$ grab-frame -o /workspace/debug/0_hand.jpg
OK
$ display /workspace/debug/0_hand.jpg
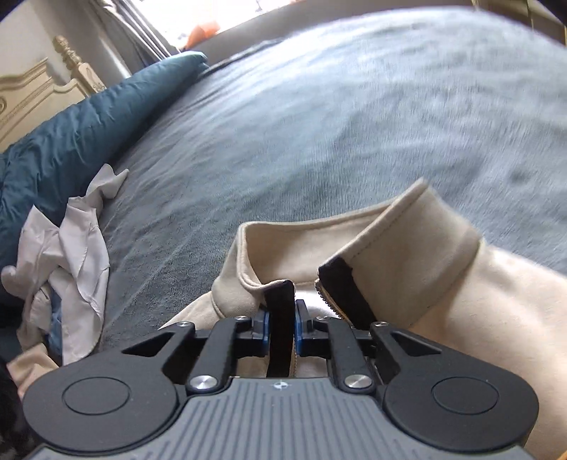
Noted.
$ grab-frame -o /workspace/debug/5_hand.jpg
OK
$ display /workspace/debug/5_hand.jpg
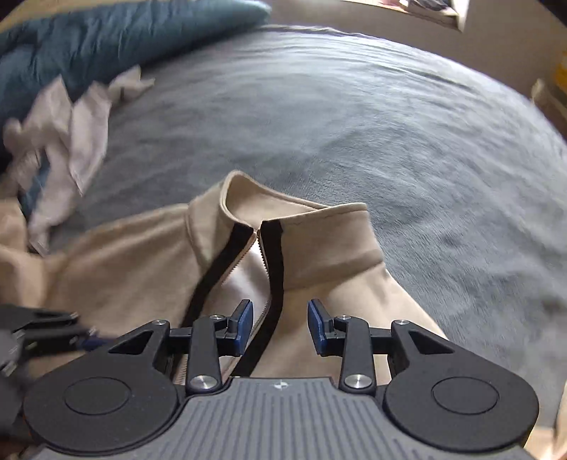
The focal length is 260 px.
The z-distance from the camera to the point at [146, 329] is 7.8 cm.
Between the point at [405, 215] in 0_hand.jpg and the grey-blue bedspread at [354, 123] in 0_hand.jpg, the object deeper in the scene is the grey-blue bedspread at [354, 123] in 0_hand.jpg.
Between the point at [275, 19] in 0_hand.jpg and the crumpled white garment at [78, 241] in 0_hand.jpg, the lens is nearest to the crumpled white garment at [78, 241] in 0_hand.jpg.
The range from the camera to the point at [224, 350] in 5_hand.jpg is 8.6 cm.
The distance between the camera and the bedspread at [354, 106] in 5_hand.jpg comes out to 41.2 cm.
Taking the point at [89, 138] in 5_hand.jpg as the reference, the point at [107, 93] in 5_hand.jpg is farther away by 7.4 cm.
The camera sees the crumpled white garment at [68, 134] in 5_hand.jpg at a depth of 35.9 cm.
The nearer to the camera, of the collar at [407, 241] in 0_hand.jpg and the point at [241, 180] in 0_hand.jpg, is the collar at [407, 241] in 0_hand.jpg.
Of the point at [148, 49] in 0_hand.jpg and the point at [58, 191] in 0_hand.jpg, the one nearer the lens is the point at [58, 191] in 0_hand.jpg.
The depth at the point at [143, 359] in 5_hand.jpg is 6.2 cm.
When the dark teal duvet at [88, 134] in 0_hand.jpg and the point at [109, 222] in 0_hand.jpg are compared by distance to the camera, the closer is the point at [109, 222] in 0_hand.jpg.
